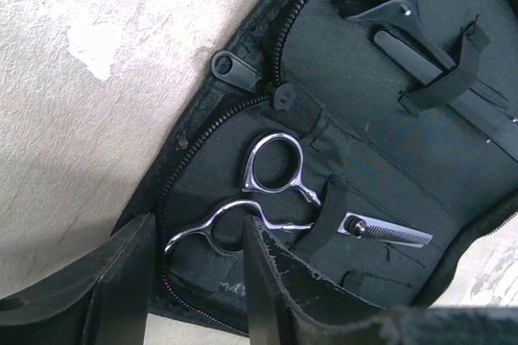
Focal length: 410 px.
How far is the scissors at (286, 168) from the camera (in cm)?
17.1
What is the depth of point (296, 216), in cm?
18.7
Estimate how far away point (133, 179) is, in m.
0.15
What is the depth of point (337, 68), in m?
0.17
